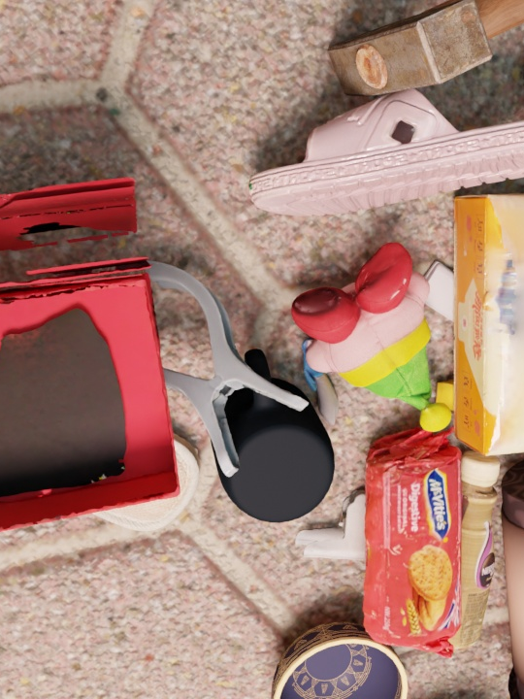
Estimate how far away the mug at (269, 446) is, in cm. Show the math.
Endpoints: (262, 350), (262, 521)
Actual size ≈ 12.6 cm
Apparent size = 521 − 350 = 171 px
Focal length ≈ 890 px
Distance = focal length × actual size ÷ apparent size = 890 × 12.6 ÷ 171 = 65.6 cm
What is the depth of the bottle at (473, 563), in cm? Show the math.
Endpoints: (478, 452), (466, 649)
Actual size ≈ 16.6 cm
Apparent size = √((478 − 466)² + (649 − 452)²) = 197 px
Distance = focal length × actual size ÷ apparent size = 890 × 16.6 ÷ 197 = 75.0 cm
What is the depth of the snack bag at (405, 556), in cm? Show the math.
Endpoints: (414, 427), (411, 648)
Actual size ≈ 17.4 cm
Apparent size = √((414 − 411)² + (648 − 427)²) = 221 px
Distance = focal length × actual size ÷ apparent size = 890 × 17.4 ÷ 221 = 70.1 cm
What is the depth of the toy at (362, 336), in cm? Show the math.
Endpoints: (388, 242), (431, 432)
Actual size ≈ 14.6 cm
Apparent size = √((431 − 388)² + (432 − 242)²) = 195 px
Distance = focal length × actual size ÷ apparent size = 890 × 14.6 ÷ 195 = 66.6 cm
